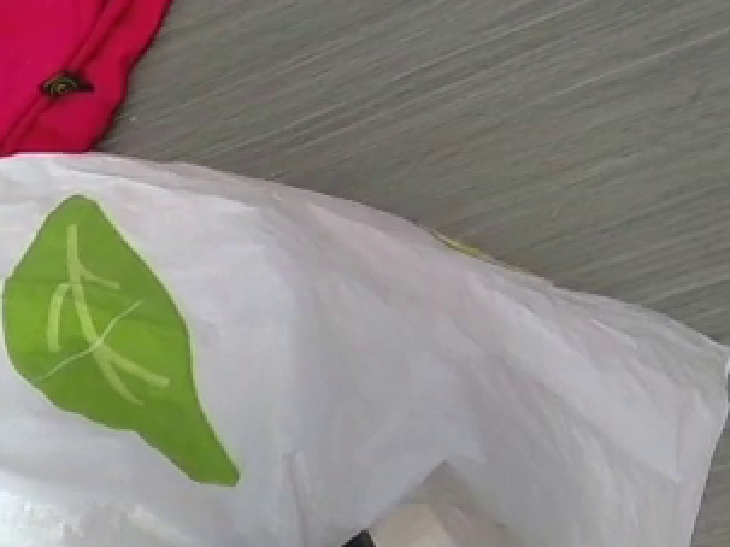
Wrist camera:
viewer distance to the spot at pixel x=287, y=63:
420 millimeters
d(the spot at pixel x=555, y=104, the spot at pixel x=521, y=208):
43 millimeters
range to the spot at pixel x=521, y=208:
375 millimeters
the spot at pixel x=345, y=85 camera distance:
409 millimeters
